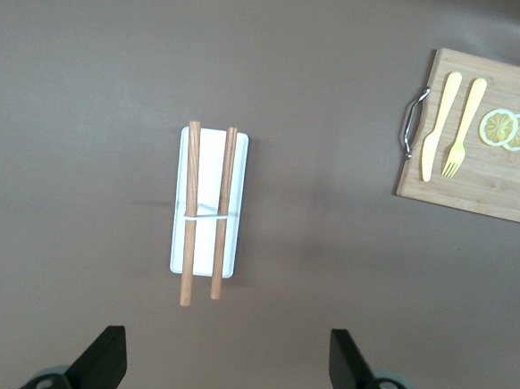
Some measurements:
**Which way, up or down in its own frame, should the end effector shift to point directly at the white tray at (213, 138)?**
Up.

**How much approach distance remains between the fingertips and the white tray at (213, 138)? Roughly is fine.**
38cm.

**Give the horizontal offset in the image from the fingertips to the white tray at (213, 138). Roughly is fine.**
Left 5cm.

